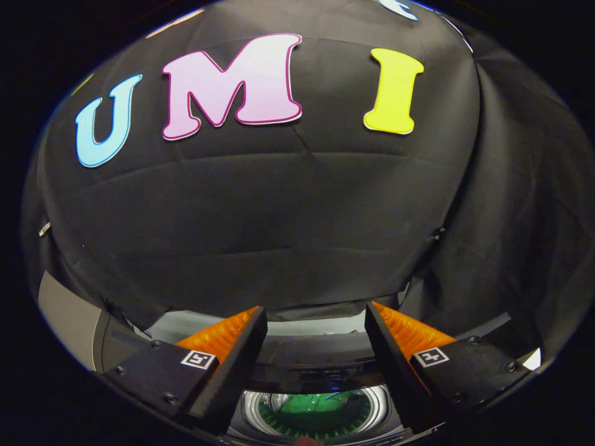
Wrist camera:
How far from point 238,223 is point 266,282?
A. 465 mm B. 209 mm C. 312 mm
C. 312 mm
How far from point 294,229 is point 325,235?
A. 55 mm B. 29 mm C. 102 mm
C. 102 mm
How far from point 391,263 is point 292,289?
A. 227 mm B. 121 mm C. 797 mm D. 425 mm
D. 425 mm
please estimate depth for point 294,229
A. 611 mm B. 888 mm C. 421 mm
A. 611 mm
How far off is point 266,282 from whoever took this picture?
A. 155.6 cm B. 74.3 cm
B. 74.3 cm
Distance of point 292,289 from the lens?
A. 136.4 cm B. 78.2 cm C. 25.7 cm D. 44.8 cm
B. 78.2 cm
